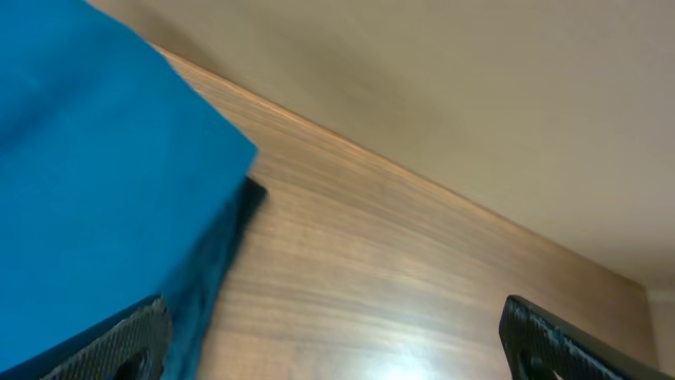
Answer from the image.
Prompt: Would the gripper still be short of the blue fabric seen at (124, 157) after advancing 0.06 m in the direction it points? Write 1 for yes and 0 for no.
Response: 1

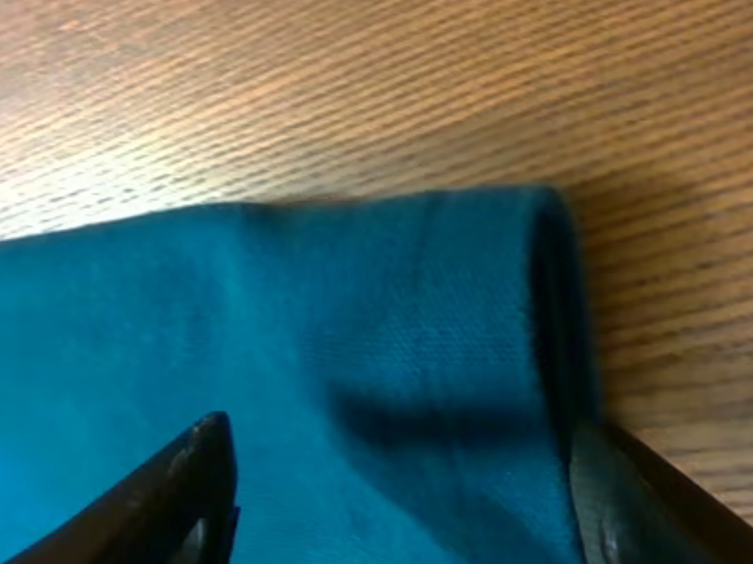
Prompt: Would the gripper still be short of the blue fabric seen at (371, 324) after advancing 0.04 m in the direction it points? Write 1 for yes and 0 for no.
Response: 0

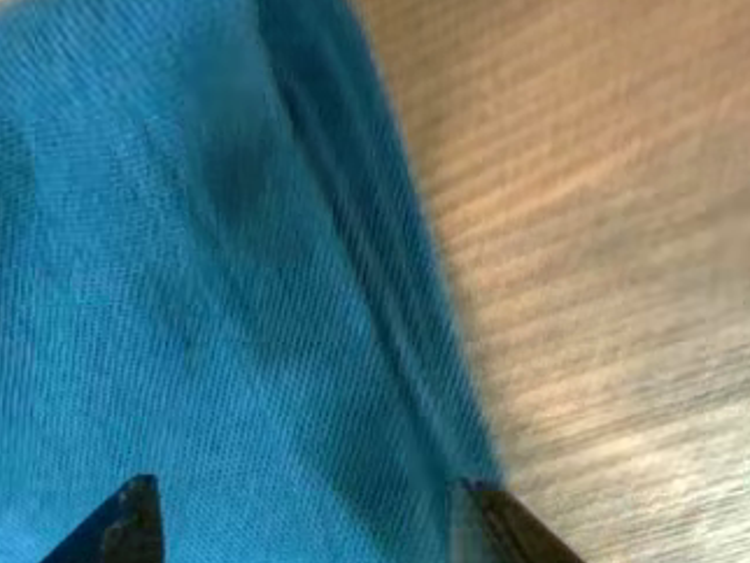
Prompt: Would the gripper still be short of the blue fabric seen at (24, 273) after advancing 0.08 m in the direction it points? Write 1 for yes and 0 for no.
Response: 0

